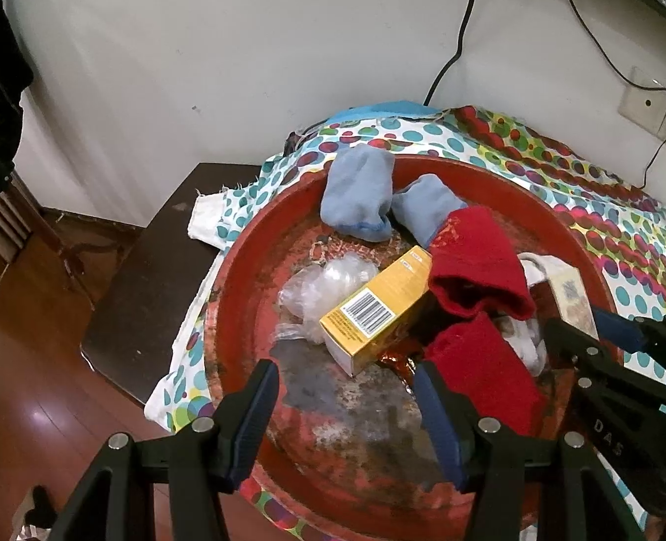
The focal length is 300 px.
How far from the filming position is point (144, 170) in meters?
0.737

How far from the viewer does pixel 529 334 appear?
174mm

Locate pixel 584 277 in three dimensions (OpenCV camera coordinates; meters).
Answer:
(0.227, 0.004, 0.205)

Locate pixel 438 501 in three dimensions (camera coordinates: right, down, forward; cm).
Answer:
(6.8, 15.1, 14.7)

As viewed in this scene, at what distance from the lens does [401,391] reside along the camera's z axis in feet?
0.640

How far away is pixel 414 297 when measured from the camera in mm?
180

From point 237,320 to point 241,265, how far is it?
0.043m

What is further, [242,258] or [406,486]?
[242,258]

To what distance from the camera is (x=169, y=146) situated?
0.627m

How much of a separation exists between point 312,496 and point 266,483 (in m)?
0.032

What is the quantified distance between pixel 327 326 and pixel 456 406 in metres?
0.103

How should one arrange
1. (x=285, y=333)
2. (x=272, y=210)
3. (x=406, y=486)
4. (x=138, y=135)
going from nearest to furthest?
(x=406, y=486), (x=285, y=333), (x=272, y=210), (x=138, y=135)

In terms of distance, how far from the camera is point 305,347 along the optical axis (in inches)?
8.62

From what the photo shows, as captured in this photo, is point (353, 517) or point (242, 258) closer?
point (353, 517)

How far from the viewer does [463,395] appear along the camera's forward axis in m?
0.084

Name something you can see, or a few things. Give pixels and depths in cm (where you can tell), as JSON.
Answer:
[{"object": "round red tray", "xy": [232, 289], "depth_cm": 21.9}, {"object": "clear plastic bag", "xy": [321, 284]}, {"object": "yellow box", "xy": [376, 309], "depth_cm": 17.7}, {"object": "dark side table", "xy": [148, 279], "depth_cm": 45.4}]

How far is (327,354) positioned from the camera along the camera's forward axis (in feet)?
0.704

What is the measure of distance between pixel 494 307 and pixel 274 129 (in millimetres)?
495
